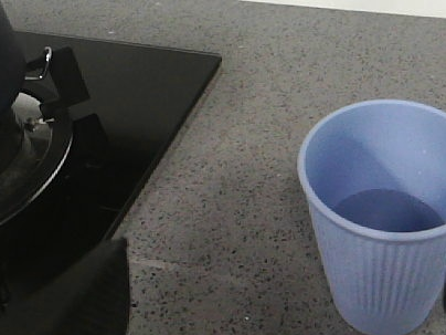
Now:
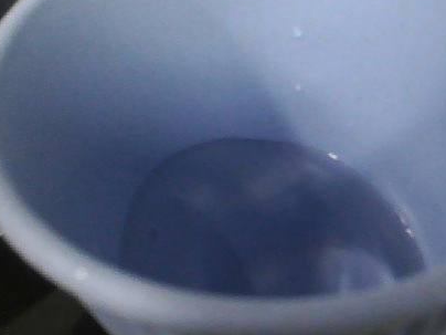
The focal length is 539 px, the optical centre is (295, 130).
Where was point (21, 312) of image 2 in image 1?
[92, 207]
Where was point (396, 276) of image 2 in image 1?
on the gripper
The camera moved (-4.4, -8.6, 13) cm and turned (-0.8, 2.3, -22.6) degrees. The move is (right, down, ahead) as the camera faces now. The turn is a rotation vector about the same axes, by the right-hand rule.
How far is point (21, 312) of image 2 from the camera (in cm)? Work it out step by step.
In image 1: (92, 207)
Lens distortion: small
Corrected for the turn = (92, 207) rotated by (0.8, -2.3, 22.6) degrees = (55, 111)
Parallax in y = 111 − 312 = -201 px
Pixels from centre = 111 − 130 = -19 px
Depth = (focal length × move down − pixels from centre × move ahead) / parallax = (539 × (-8.6) − (-19) × 13) / (-201) = (-4635.4 − (-247)) / (-201) = -4388.4 / (-201) = 21.8 cm
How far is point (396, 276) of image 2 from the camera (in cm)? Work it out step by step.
In image 1: it moves with the camera, so can't triangulate
Depth ≈ 9.5 cm
